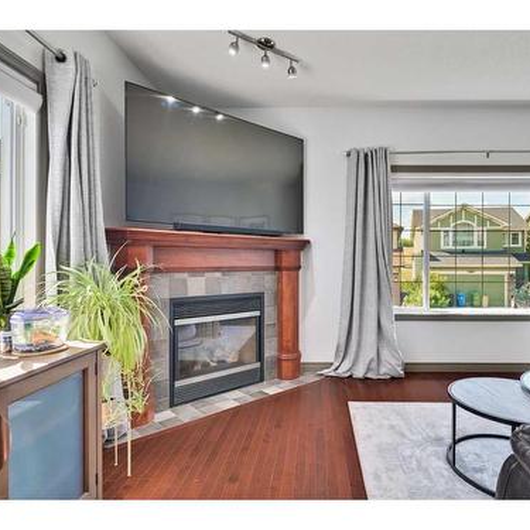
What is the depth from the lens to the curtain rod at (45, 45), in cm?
183.0
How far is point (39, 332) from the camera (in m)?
1.284
